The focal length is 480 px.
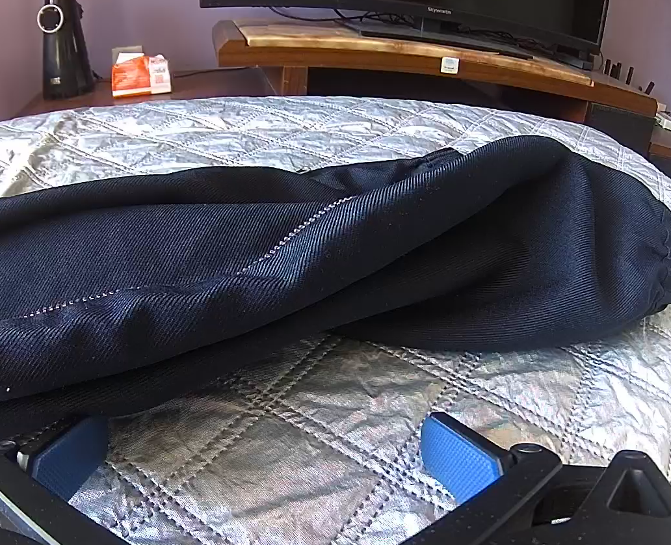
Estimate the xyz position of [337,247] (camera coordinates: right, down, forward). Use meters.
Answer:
(0.001, -0.007, 0.145)

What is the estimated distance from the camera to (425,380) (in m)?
0.174

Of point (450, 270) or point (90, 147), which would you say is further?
point (90, 147)

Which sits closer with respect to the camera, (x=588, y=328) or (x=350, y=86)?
(x=588, y=328)

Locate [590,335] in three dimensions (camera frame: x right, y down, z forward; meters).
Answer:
(0.110, 0.025, 0.187)

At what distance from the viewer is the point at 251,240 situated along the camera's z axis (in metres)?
0.163

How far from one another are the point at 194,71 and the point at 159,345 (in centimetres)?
116.6

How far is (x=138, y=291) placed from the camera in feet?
0.440

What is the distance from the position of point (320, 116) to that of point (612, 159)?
12.50 inches

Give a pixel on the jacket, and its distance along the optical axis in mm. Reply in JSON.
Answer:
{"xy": [204, 275], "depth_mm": 151}

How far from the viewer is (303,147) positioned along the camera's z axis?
0.352m

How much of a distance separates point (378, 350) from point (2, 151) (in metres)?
0.352

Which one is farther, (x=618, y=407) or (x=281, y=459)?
(x=618, y=407)

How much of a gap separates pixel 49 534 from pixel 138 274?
10.3cm

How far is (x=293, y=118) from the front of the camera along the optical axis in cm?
40.9

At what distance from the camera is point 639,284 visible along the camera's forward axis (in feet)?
0.617

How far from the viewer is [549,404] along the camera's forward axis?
171 mm

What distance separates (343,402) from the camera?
0.527ft
